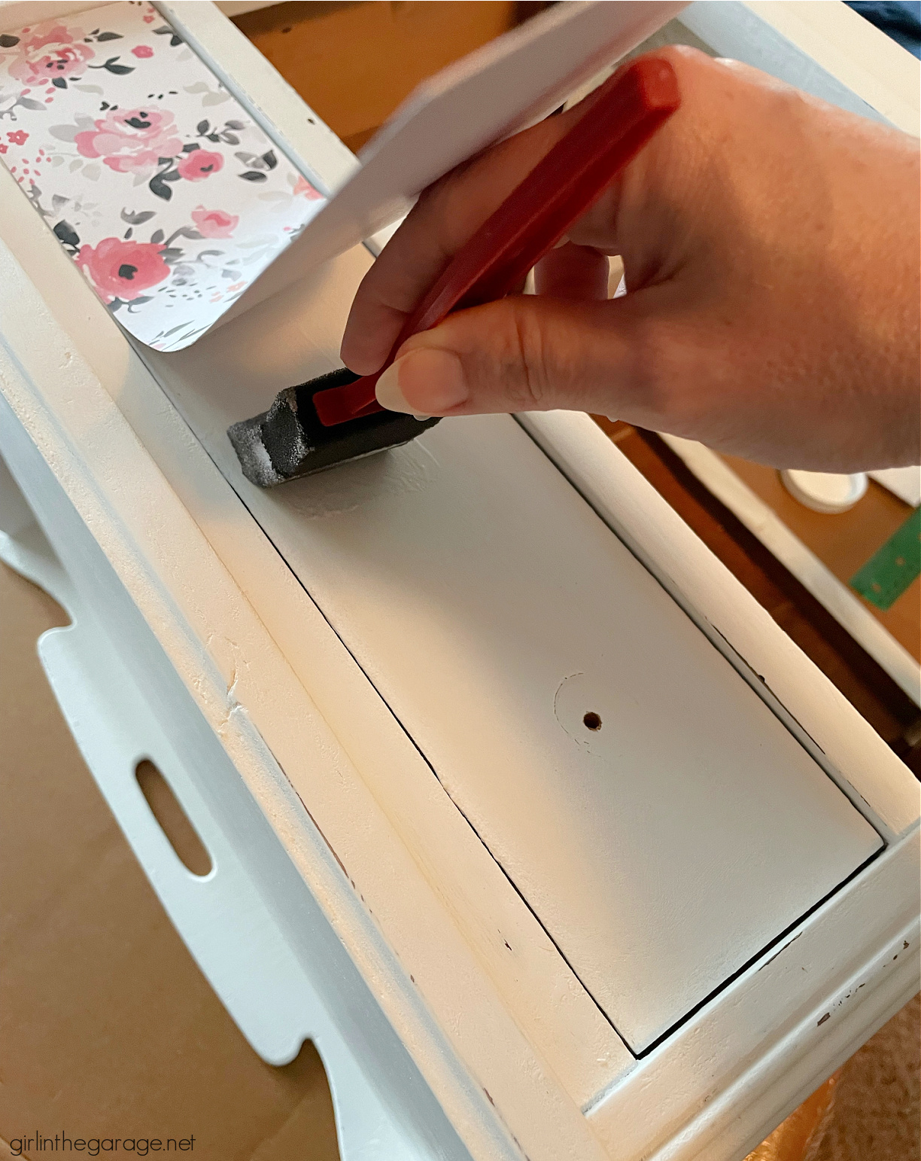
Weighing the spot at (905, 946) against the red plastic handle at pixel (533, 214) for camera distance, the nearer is the red plastic handle at pixel (533, 214).
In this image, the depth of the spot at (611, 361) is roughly 265 millimetres.
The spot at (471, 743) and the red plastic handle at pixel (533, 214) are 142 millimetres apart.
